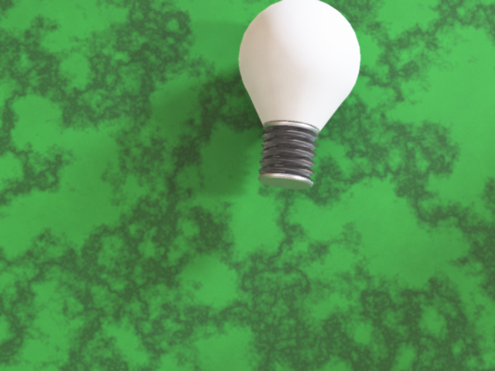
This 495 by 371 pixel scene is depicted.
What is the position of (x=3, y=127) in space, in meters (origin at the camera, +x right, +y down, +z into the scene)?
(-0.120, -0.029, 0.407)

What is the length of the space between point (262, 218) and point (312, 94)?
70mm

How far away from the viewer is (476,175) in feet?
1.319

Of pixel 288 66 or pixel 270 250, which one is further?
pixel 270 250

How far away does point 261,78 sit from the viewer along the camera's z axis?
0.365m

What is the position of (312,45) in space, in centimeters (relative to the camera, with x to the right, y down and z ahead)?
(2.8, -6.0, 35.6)

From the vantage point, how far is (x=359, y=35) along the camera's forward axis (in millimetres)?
415

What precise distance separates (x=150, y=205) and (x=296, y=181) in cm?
7.8

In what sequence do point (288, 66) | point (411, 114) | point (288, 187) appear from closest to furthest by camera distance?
point (288, 66)
point (288, 187)
point (411, 114)

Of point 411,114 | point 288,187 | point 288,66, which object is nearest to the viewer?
point 288,66

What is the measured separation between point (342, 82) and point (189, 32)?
3.63 inches

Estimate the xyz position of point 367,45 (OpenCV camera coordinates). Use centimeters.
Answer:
(6.0, -7.0, 41.5)

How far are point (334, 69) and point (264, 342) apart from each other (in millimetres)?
130

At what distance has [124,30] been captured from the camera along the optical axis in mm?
416

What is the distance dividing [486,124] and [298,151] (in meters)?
0.104

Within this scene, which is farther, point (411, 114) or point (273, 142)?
point (411, 114)

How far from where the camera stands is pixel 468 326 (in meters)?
0.389

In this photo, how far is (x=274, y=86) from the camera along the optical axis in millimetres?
363

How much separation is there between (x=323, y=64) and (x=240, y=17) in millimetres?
77

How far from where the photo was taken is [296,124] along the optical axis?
14.38 inches

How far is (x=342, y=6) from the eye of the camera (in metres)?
0.418

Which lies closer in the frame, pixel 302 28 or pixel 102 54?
pixel 302 28

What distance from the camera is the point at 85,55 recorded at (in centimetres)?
41.4
